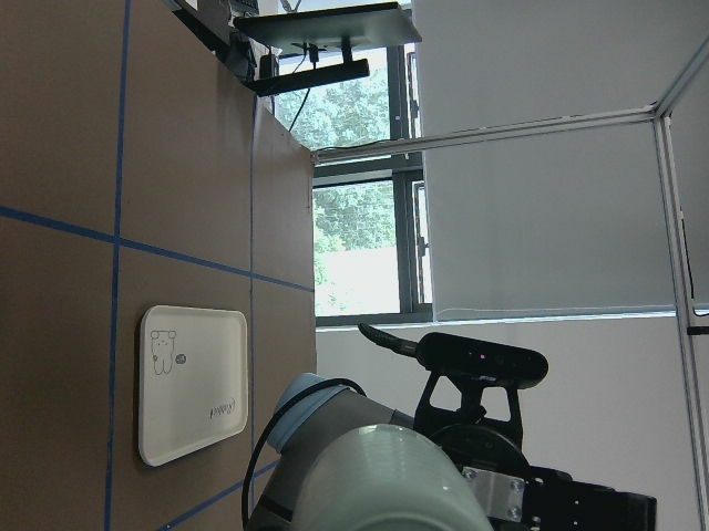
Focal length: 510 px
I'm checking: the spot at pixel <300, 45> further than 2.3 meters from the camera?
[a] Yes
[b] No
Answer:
b
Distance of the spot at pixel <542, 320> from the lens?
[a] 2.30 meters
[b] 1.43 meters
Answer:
a
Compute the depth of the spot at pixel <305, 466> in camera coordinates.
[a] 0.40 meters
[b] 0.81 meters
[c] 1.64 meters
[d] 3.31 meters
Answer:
a
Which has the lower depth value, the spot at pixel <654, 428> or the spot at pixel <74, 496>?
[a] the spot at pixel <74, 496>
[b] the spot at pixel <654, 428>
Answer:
a
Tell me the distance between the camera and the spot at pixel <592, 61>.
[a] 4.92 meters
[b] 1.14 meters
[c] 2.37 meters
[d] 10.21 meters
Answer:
c
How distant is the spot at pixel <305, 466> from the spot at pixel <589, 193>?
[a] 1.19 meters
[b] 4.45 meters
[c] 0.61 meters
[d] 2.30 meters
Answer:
d
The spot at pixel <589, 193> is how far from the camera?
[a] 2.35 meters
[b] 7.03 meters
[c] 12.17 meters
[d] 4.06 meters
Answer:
a
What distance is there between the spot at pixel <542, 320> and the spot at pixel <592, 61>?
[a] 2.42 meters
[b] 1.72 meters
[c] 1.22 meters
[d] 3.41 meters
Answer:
c
